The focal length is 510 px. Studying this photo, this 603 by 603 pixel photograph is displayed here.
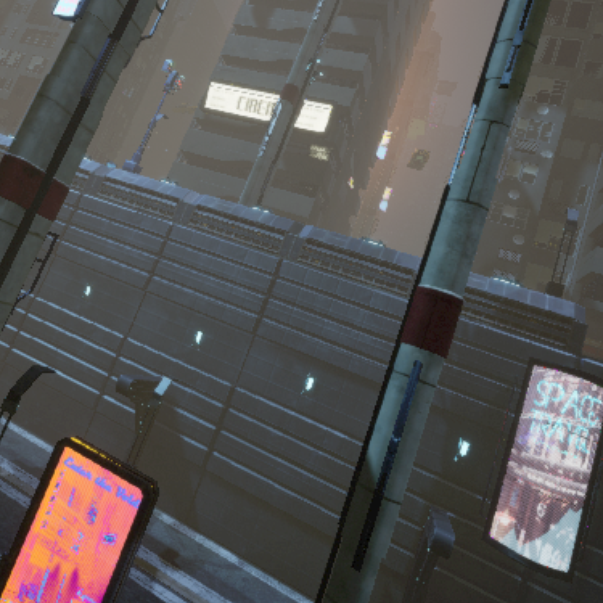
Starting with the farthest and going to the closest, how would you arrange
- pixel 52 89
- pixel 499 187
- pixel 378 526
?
pixel 499 187 > pixel 52 89 > pixel 378 526

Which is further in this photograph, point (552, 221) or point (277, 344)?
point (552, 221)

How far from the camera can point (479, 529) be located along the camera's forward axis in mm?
20880

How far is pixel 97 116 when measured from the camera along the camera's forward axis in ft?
45.6

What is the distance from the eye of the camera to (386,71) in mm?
46607

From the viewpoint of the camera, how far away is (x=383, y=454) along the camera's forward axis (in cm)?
959

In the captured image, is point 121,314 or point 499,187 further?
point 499,187

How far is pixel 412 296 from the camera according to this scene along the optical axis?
10919mm

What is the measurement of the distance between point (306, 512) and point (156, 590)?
675 cm

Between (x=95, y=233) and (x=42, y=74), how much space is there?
3177 centimetres

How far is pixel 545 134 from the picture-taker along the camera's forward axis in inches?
1331

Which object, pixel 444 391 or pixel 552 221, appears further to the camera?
pixel 552 221

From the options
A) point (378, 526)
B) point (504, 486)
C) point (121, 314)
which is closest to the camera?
point (378, 526)

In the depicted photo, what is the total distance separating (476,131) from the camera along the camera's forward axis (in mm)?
10271

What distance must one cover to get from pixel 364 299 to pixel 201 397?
8.33 m

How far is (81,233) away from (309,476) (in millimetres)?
16215

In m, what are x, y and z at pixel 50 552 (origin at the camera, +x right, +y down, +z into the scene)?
(-7.74, 7.51, 16.20)

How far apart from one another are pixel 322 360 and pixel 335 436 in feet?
9.71

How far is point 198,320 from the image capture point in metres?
24.2

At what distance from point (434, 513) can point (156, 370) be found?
12.6m

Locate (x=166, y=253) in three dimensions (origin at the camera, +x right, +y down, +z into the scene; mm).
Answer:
(-6777, -2446, 24809)

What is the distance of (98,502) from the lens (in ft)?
68.9

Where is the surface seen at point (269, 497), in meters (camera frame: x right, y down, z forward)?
(-1.50, 7.67, 22.26)
